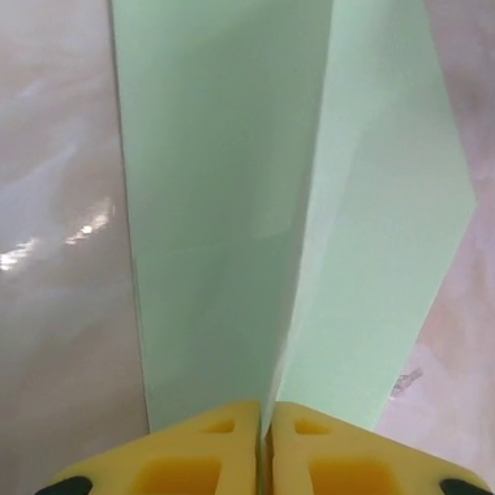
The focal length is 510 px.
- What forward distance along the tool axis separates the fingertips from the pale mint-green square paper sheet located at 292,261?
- 0.040 m.
